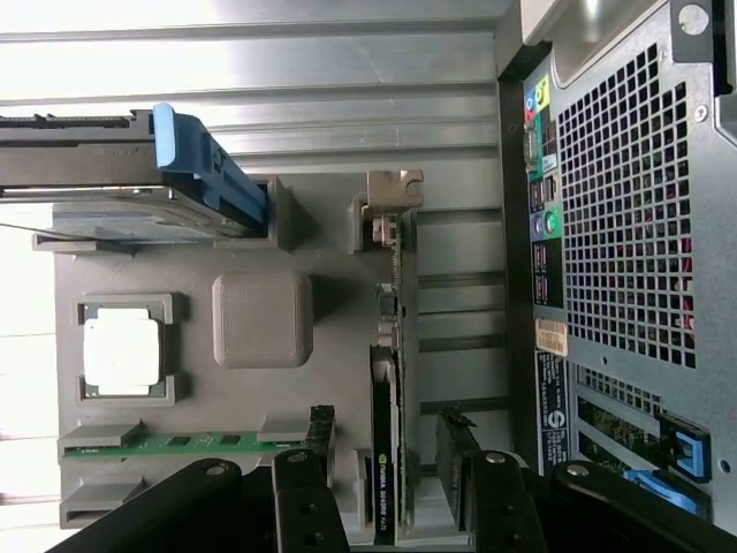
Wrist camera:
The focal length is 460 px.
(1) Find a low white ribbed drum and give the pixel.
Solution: Not in this picture
(2) Any pale metal bracket in view?
Solution: Yes
(3) What's the depth to the spot at <159, 179>?
Solution: 12.4 centimetres
(4) Give me the range from the camera to the spot at <587, 385>.
Solution: 24.9 centimetres
